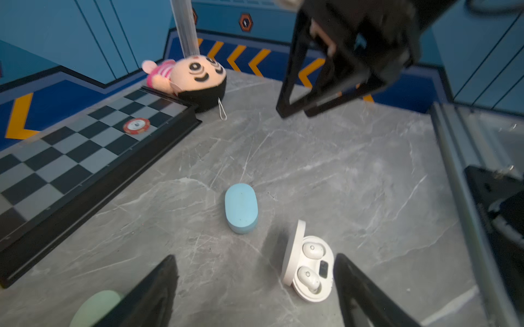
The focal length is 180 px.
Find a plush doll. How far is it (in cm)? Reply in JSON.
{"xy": [191, 77], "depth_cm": 34.0}
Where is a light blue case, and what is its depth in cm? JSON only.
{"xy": [241, 198], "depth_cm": 23.4}
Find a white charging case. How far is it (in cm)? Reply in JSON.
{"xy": [295, 259], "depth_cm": 17.0}
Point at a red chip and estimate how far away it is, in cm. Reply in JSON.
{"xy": [137, 125], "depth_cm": 30.9}
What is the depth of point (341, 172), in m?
0.297
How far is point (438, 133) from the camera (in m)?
0.372
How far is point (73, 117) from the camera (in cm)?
39.7
